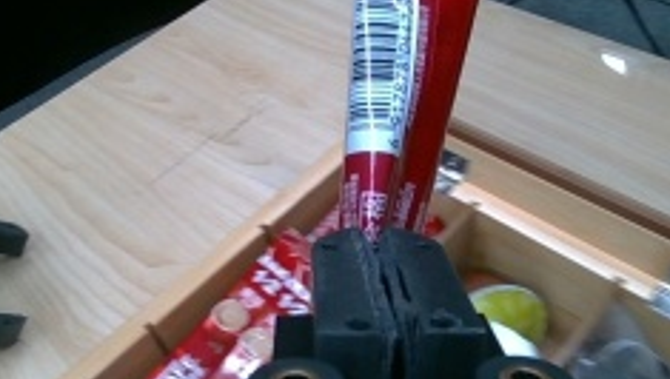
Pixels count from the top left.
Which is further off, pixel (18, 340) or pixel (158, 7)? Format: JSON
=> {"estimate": "pixel (158, 7)"}
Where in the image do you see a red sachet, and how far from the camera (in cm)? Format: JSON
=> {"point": [397, 64], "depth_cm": 10.8}
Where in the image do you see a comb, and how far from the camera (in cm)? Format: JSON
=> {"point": null, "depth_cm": null}
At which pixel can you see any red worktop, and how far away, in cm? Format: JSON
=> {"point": null, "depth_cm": null}
